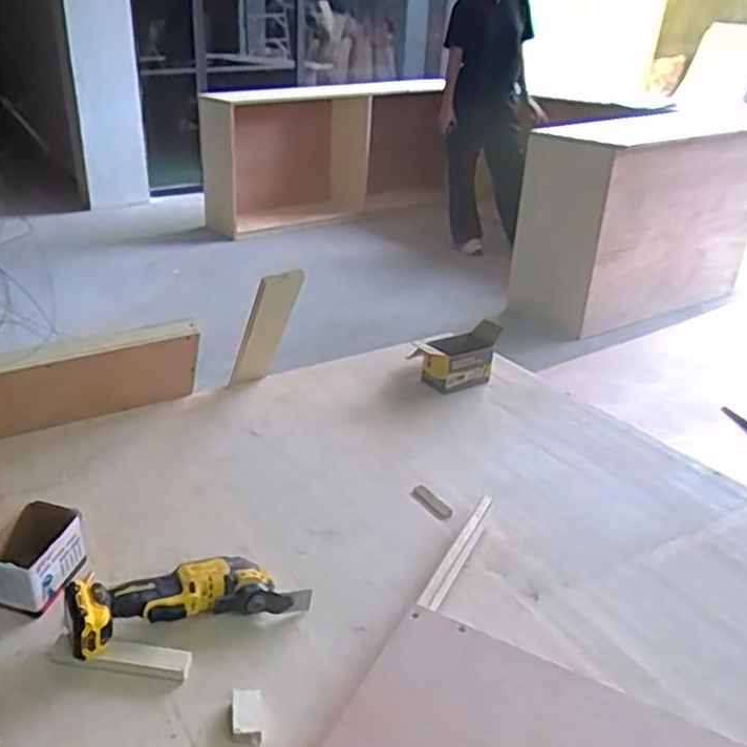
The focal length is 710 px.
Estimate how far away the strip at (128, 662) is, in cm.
87.2
